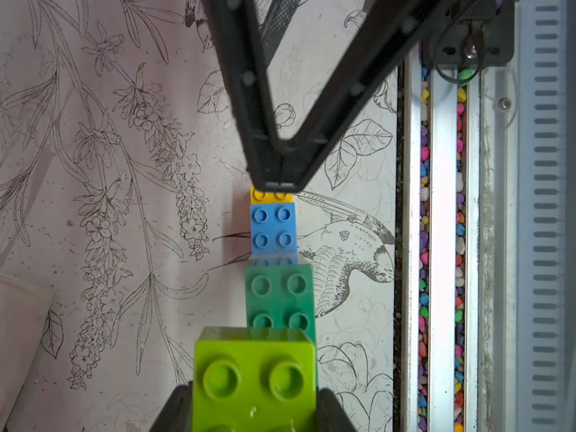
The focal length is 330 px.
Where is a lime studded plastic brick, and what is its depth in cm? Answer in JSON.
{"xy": [255, 367], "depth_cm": 8.1}
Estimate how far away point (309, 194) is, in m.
0.284
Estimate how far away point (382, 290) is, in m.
0.280
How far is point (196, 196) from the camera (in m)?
0.289
